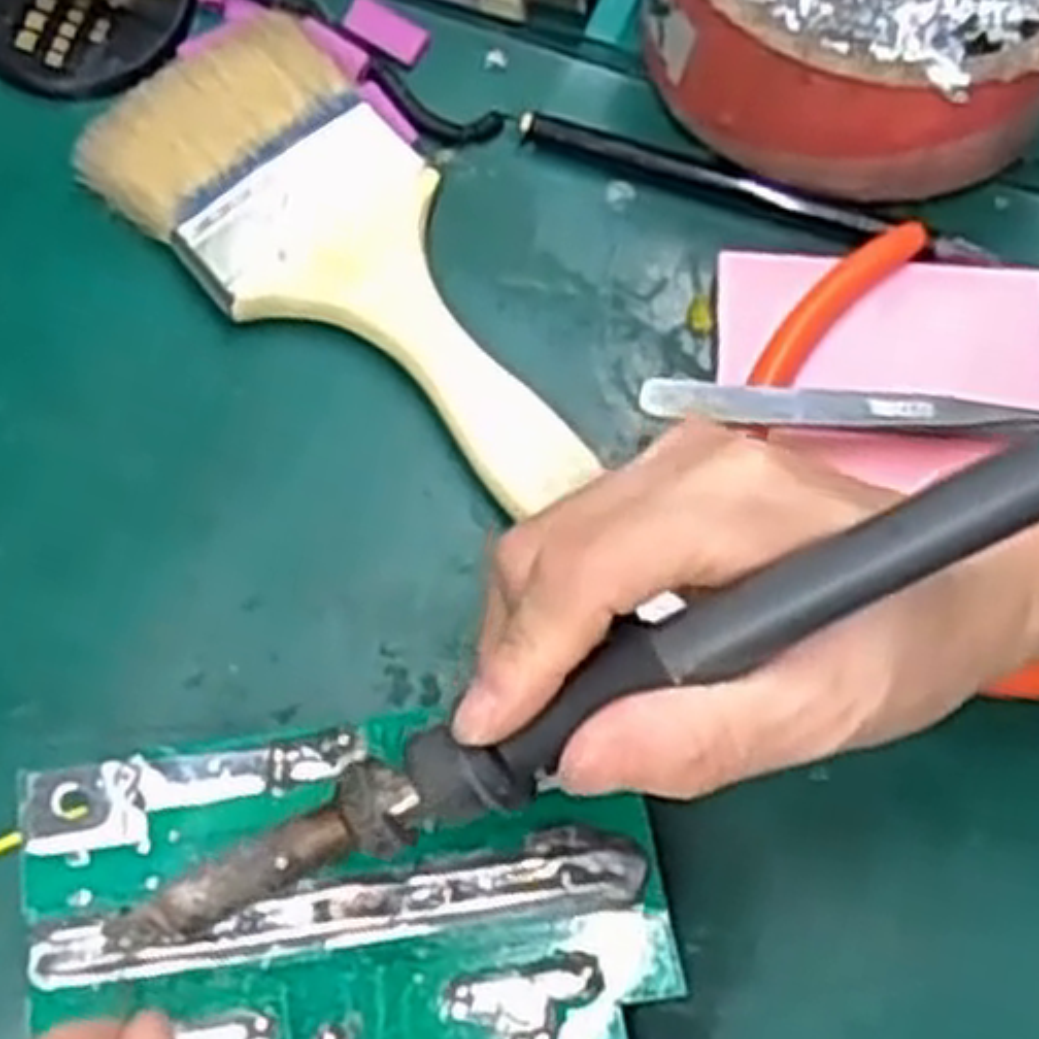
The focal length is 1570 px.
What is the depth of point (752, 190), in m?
0.43
